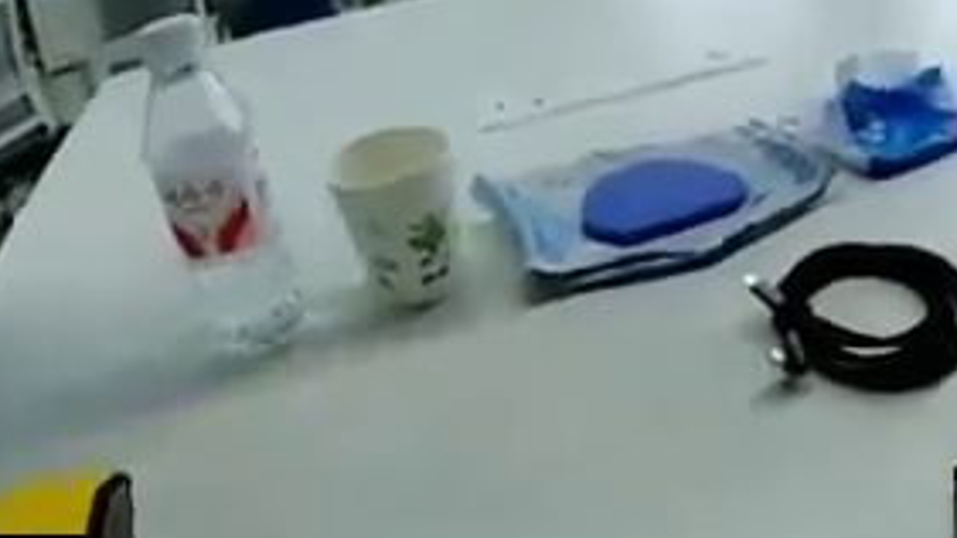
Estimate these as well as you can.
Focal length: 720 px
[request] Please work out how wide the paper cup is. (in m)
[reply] About 0.058 meters
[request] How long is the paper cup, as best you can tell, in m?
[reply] About 0.095 meters
